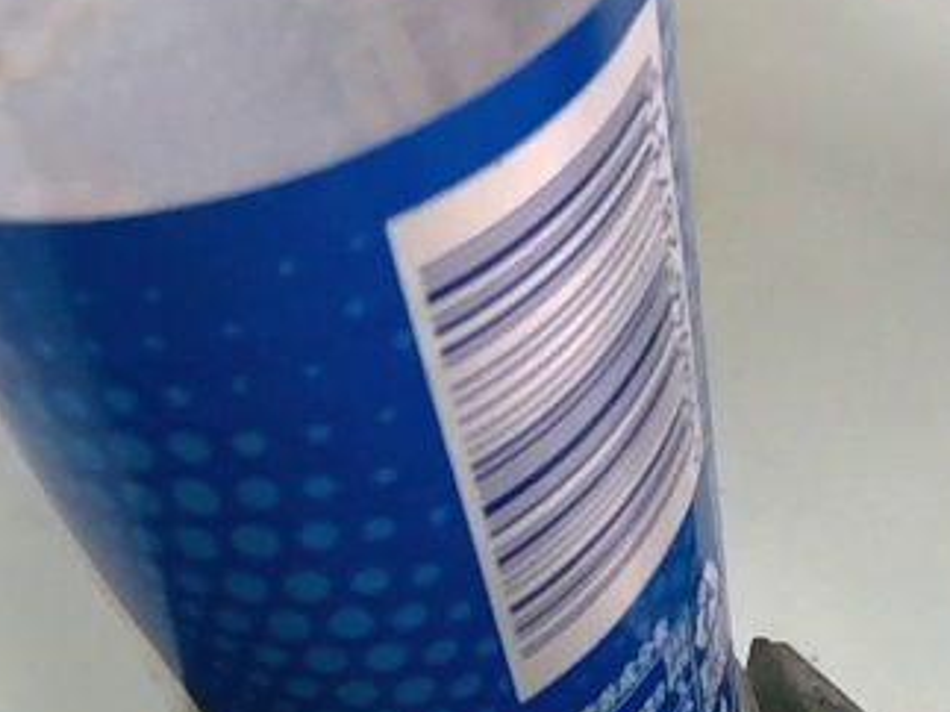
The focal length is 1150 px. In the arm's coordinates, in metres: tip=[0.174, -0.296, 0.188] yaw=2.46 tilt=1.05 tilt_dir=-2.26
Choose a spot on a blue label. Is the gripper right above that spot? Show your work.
Blue label: pixel (363, 419)
Spot straight below the gripper: (557, 666)
Gap right in the picture ≈ -0.010 m
Gap up in the picture ≈ 0.010 m
Picture right, in the arm's axes = (cos(yaw), sin(yaw)) = (cos(2.46), sin(2.46)) = (-0.777, 0.630)
Picture up, in the arm's axes = (-sin(yaw), cos(yaw)) = (-0.630, -0.777)
Move = gap right × picture right + gap up × picture up = -0.010 × (-0.777, 0.630) + 0.010 × (-0.630, -0.777) = (0.001, -0.014) m
Target = tip + move = (0.174, -0.296) + (0.001, -0.014) = (0.175, -0.310) m
Length of the move = √(0.001² + (-0.014)²) = 0.014 m
Lined up (within 0.02 m)? 0.014 < 0.02, so yes
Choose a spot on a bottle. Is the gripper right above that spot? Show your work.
Bottle: pixel (263, 139)
Spot straight below the gripper: (557, 666)
Gap right in the picture ≈ -0.014 m
Gap up in the picture ≈ 0.021 m
Picture right, in the arm's axes = (cos(yaw), sin(yaw)) = (cos(2.46), sin(2.46)) = (-0.777, 0.630)
Picture up, in the arm's axes = (-sin(yaw), cos(yaw)) = (-0.630, -0.777)
Move = gap right × picture right + gap up × picture up = -0.014 × (-0.777, 0.630) + 0.021 × (-0.630, -0.777) = (-0.002, -0.025) m
Target = tip + move = (0.174, -0.296) + (-0.002, -0.025) = (0.172, -0.321) m
Length of the move = √((-0.002)² + (-0.025)²) = 0.025 m
Lined up (within 0.02 m)? 0.025 ≥ 0.02, so no
